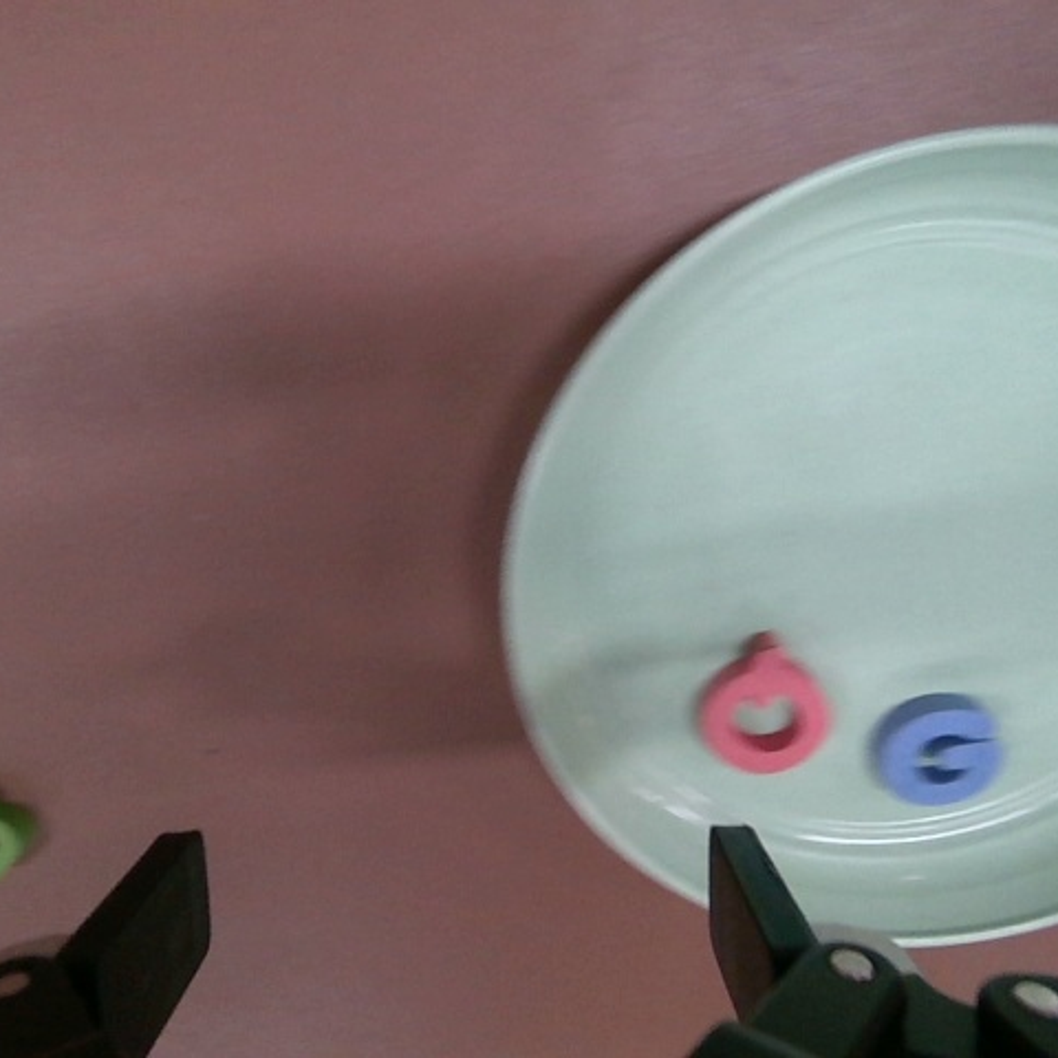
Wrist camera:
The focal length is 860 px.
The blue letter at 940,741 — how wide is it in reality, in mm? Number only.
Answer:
34
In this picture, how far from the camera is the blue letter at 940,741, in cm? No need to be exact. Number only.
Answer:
23
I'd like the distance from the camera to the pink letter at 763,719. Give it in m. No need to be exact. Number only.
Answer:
0.23
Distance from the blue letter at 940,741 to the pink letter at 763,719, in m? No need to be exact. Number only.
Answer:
0.05
